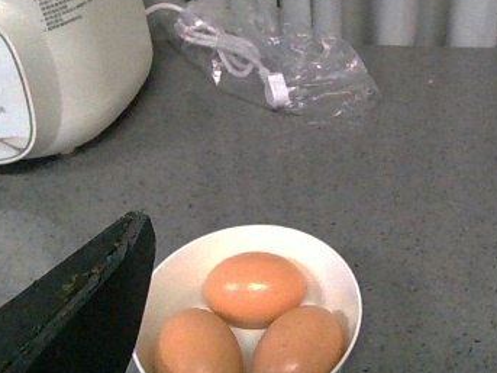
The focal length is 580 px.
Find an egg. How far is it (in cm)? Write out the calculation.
Pixel: (200, 362)
Edge pixels: (157, 343), (242, 372)
Apparent size = √((242 − 157)² + (372 − 343)²) = 90 px
Real size ≈ 4.5 cm
Distance = focal length × real size ÷ apparent size = 580 × 4.5 ÷ 90 = 29.0 cm
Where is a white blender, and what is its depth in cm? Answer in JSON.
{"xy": [9, 50], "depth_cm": 39.1}
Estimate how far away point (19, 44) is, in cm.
39.5
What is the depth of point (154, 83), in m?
0.594
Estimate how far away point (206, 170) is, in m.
0.471
